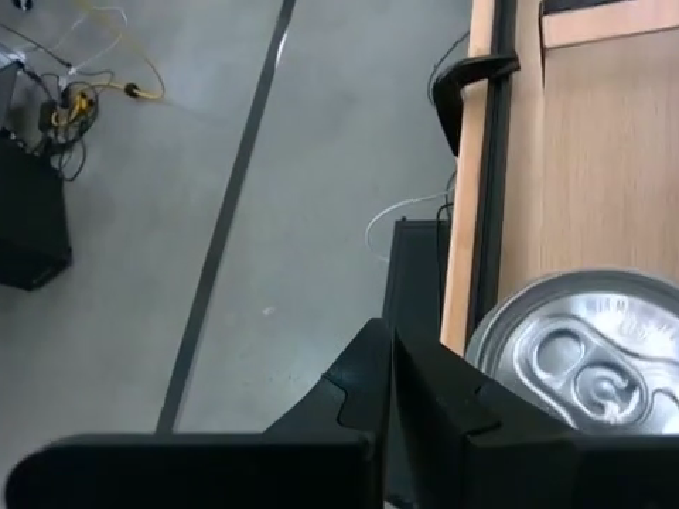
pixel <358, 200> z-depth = 1.486m
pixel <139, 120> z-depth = 2.124m
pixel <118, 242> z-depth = 1.904m
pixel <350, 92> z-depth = 1.651m
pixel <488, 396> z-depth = 0.067m
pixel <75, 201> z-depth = 2.124m
